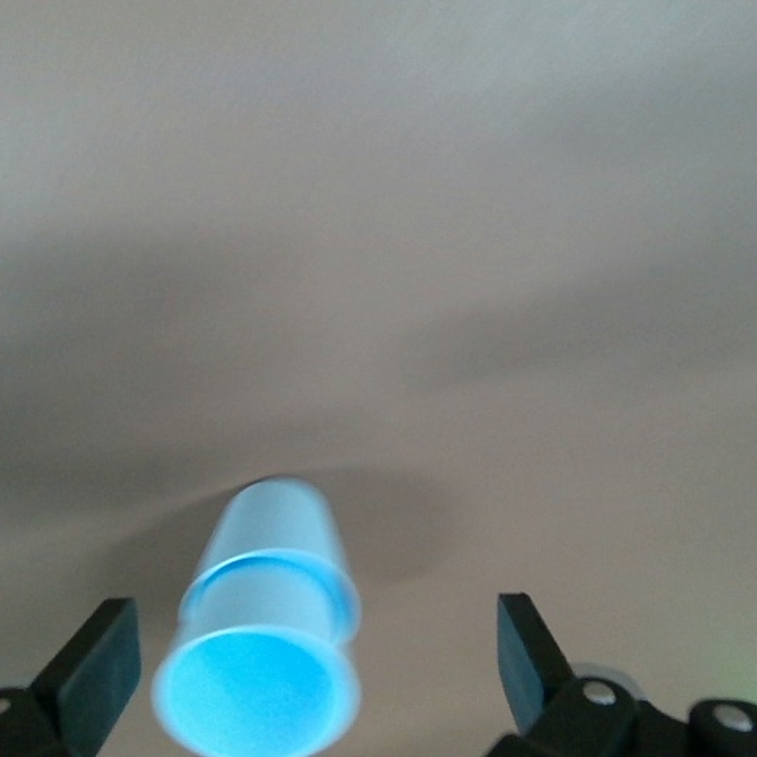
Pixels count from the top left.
The left-right offset of the paler blue cup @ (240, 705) with respect to the end effector is 3.7 cm left.
On the wrist cam picture, the paler blue cup is away from where the fingers aim, vertically, by 7.7 cm down.
Looking through the camera, the paler blue cup is about 24.0 cm away.
